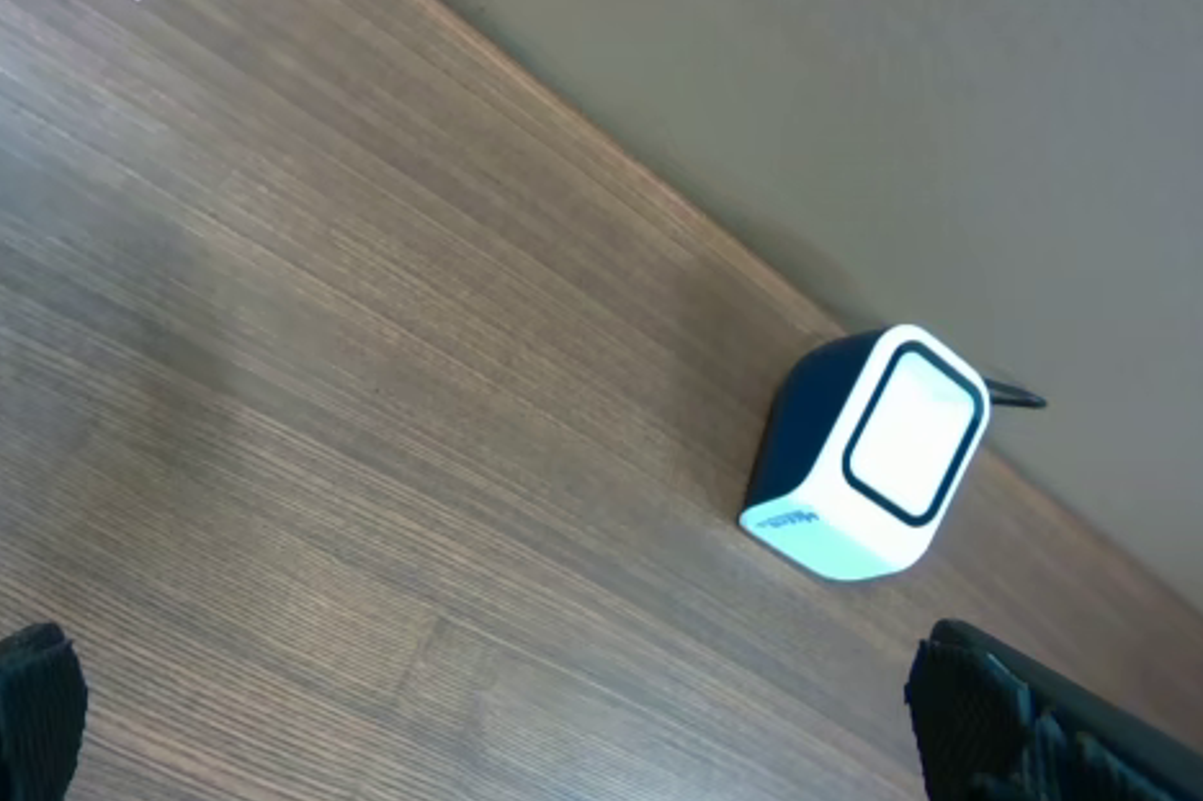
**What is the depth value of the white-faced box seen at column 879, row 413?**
426 mm

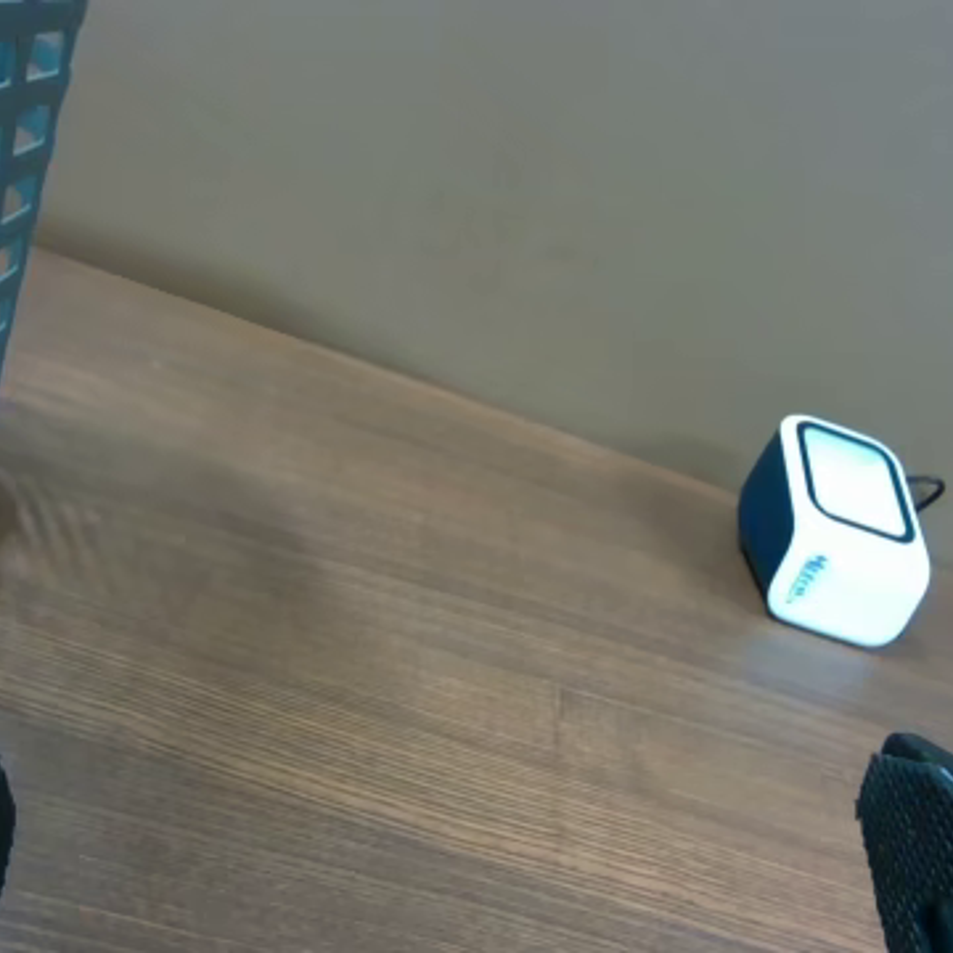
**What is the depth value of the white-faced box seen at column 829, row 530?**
493 mm

